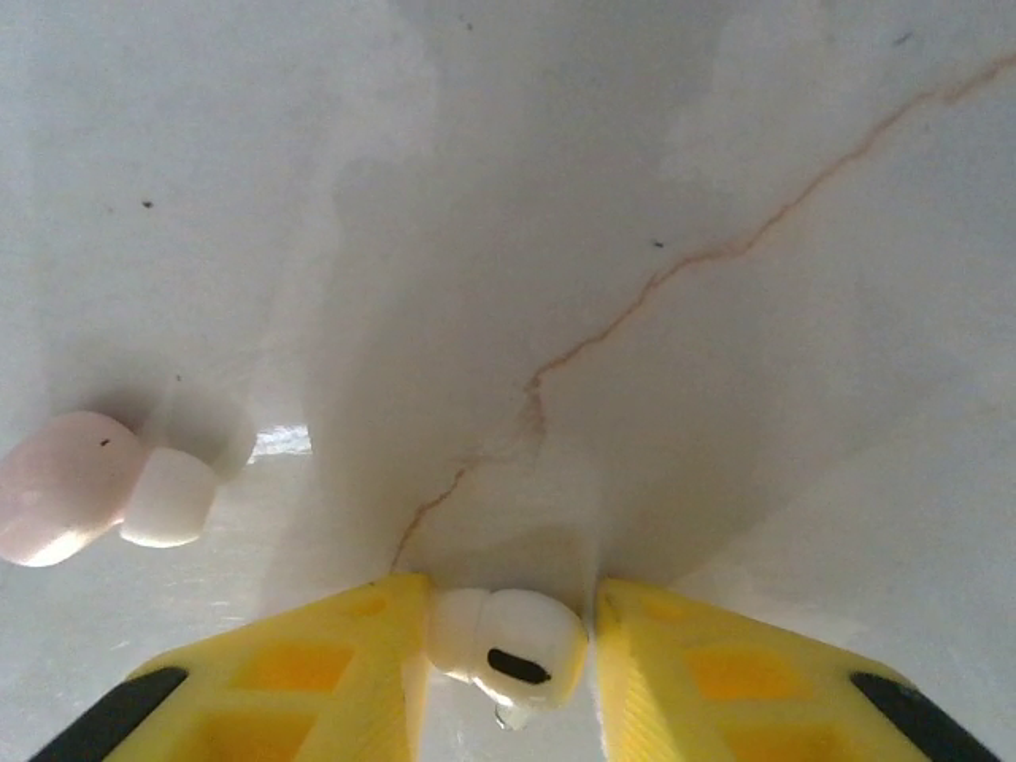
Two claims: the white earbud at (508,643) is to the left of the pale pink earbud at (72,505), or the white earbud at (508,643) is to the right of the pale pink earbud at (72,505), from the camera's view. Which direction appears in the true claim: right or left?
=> right
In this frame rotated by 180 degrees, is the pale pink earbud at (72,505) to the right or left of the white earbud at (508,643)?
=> right
